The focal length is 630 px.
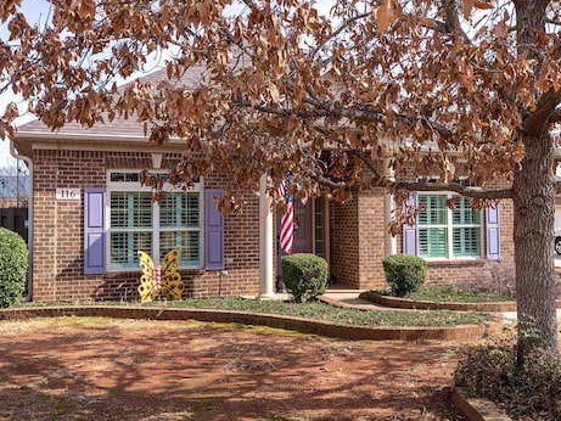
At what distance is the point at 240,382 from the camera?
6414 millimetres

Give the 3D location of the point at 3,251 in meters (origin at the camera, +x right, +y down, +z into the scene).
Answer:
(-4.38, 0.64, 10.29)

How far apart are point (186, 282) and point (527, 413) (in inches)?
324

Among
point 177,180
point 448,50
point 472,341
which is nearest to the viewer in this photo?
point 448,50

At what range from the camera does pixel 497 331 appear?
8764mm

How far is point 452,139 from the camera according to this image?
17.3ft

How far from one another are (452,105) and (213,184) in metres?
6.97

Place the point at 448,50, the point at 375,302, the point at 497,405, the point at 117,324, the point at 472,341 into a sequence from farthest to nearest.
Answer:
the point at 375,302 → the point at 117,324 → the point at 472,341 → the point at 497,405 → the point at 448,50

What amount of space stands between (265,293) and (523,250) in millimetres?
6920

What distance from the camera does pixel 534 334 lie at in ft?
16.8

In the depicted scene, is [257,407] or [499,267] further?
[499,267]

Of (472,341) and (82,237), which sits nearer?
(472,341)

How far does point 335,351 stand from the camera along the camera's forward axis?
7.85 meters

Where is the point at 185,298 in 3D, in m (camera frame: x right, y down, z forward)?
(-1.77, 1.64, 11.98)

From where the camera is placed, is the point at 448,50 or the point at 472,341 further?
the point at 472,341

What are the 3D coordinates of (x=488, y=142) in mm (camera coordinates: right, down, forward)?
(1774, -575, 5313)

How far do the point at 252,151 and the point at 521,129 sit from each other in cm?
253

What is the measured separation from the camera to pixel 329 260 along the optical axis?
47.4ft

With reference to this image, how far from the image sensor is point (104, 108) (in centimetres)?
528

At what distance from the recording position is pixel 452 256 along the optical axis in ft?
46.1

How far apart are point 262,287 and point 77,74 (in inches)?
295

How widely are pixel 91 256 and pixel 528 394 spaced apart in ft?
27.8

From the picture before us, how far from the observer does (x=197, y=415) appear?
17.6 feet
